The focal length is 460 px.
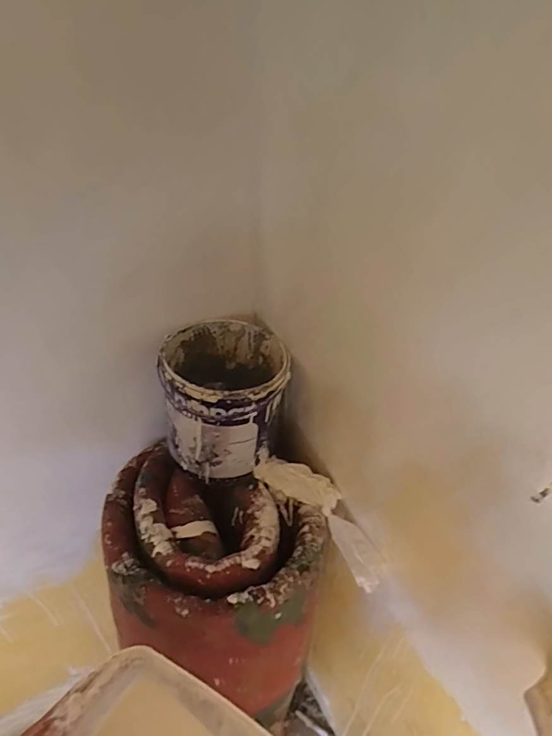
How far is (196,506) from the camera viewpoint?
67.0 cm

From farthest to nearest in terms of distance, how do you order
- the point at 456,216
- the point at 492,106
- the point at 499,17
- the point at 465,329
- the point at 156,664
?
the point at 465,329 > the point at 456,216 > the point at 492,106 > the point at 499,17 > the point at 156,664

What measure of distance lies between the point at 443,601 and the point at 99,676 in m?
0.377

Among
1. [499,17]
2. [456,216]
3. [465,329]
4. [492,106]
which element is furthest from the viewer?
[465,329]

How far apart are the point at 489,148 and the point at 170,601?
25.17 inches

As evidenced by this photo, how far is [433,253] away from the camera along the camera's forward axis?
60.1 centimetres

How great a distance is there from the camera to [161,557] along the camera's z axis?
0.583m

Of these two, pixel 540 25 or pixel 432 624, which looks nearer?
pixel 540 25

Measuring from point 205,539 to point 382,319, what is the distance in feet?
1.293

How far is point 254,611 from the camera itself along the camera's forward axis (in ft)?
1.791

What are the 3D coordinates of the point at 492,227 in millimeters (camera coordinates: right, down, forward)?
(272, -177, 583)

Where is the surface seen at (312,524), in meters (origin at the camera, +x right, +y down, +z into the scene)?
(0.051, 0.221, 0.652)

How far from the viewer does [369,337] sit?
0.651 metres

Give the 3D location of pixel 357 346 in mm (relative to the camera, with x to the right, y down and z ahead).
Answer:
(116, -30, 659)

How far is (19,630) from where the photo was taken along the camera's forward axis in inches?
34.38

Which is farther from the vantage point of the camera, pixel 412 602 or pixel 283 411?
pixel 283 411

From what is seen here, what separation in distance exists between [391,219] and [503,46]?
19.2 cm

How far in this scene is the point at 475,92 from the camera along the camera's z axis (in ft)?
1.576

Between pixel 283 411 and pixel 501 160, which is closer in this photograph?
pixel 501 160

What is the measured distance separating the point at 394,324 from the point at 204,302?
0.268 m

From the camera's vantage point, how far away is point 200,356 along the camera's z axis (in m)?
0.731

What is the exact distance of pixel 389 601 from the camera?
65.4 cm

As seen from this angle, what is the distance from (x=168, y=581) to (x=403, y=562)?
296 mm
